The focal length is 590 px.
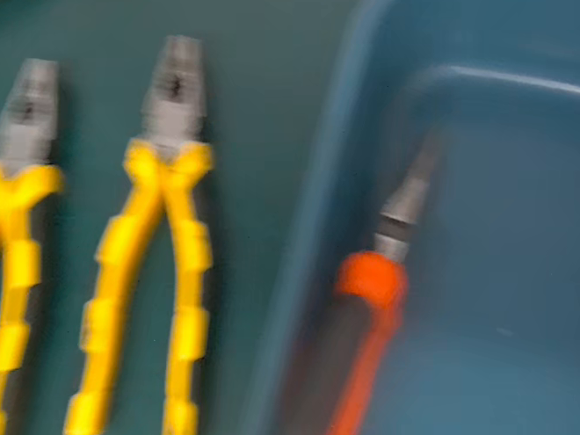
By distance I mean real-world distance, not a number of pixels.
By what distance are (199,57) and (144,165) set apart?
0.230 ft

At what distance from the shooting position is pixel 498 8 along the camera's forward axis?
0.273 meters

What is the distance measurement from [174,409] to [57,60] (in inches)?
7.51

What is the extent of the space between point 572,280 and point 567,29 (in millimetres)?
109

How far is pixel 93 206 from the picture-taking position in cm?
29.2

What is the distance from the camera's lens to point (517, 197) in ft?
0.888

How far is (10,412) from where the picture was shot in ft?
0.822

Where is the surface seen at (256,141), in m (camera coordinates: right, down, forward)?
(-0.017, -0.035, 0.296)

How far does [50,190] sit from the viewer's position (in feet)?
0.934

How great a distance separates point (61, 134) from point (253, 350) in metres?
0.148

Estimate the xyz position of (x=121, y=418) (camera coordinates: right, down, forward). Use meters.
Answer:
(-0.074, 0.083, 0.256)

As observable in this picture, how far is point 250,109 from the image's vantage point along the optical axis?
303 mm

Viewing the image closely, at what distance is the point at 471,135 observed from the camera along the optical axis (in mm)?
281

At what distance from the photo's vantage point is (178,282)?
26.1 cm

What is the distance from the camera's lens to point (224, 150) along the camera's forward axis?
296 millimetres

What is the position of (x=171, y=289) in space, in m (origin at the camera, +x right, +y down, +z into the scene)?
(-0.055, 0.032, 0.275)

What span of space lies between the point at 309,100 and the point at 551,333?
0.495ft

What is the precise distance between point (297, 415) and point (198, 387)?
2.77 inches
